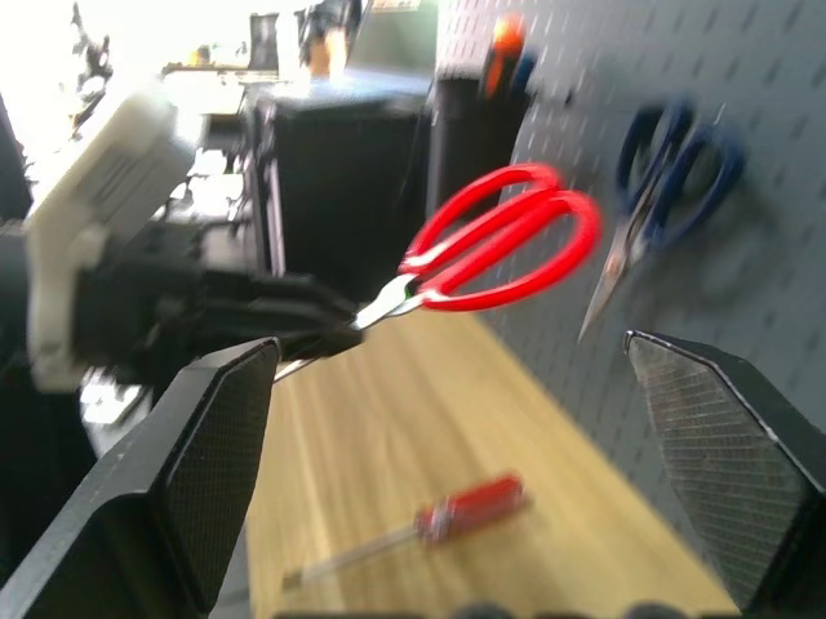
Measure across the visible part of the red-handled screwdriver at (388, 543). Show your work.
True size ≈ 17.3 cm
Edge pixels: (283, 588), (523, 486)
Apparent size = √((523 − 283)² + (588 − 486)²) = 261 px
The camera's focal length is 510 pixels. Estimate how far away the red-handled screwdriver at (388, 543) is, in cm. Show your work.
Distance from the camera = focal length × true size / apparent size = 510 × 17.3 / 261 = 33.8 cm
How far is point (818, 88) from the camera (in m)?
0.230
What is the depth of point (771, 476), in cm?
6.5
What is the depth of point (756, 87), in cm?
25.6
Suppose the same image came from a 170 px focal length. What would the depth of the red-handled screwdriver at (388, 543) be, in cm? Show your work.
Distance from the camera = focal length × true size / apparent size = 170 × 17.3 / 261 = 11.3 cm
